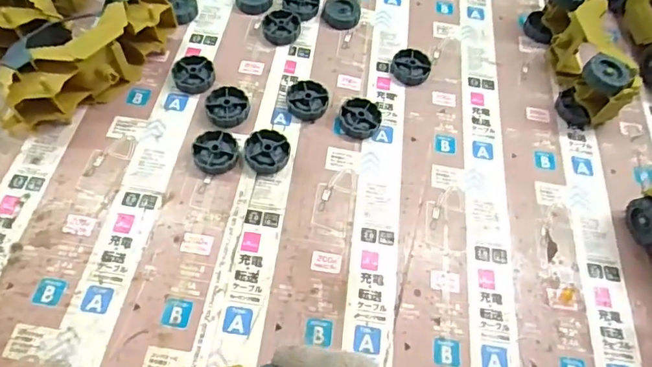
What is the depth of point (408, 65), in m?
0.494
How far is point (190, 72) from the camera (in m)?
0.463
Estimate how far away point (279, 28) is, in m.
0.501
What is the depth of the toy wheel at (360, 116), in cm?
45.9
